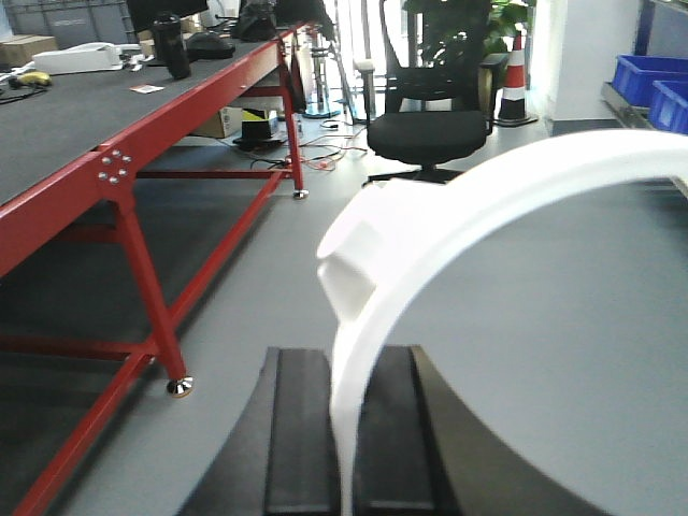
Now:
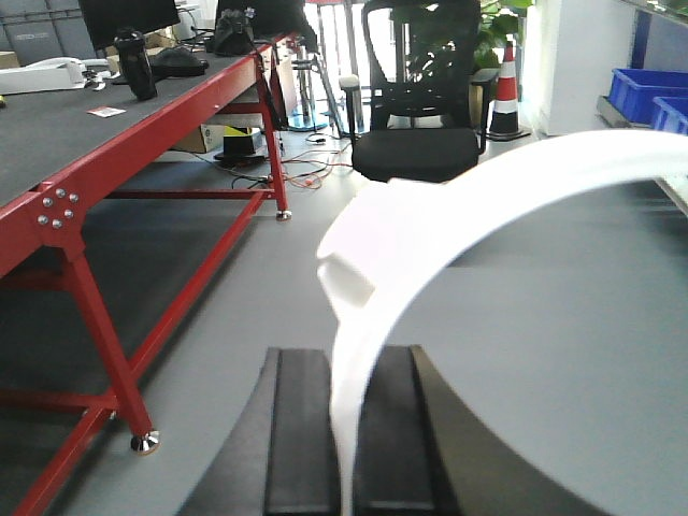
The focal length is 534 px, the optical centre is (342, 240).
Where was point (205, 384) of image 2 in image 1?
[233, 339]
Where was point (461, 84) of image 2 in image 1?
[471, 68]
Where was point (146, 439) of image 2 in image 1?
[181, 383]
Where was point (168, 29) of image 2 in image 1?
[196, 16]
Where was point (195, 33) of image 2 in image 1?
[218, 21]
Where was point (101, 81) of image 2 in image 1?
[136, 63]
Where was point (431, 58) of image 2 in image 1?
[443, 47]
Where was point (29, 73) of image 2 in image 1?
[71, 55]
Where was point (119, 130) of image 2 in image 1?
[161, 103]
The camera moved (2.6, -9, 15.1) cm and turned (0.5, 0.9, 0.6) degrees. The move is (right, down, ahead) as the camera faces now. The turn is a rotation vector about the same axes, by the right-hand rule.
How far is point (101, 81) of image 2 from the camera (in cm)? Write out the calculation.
Same point in image 1: (136, 63)
Lens distortion: small
Without the rotation = (136, 63) rotated by (-0.5, -0.9, -0.6) degrees = (125, 69)
Disparity in x = 125 - 101 = 24 px
Pixels from centre = 125 - 342 = -217 px
Depth = (focal length * move right - pixels from centre * move ahead) / disparity = (534 * 2.6 - (-217) * 15.1) / 24 = (1388.4 - (-3276.7)) / 24 = 4665.1 / 24 = 194.4 cm
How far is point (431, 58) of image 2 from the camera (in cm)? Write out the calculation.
Same point in image 1: (443, 47)
Lens distortion: small
Without the rotation = (443, 47) rotated by (-0.5, -0.9, -0.6) degrees = (432, 52)
Disparity in y = 52 - 58 = -6 px, too small to triangulate
Estimated depth: about 236.1 cm
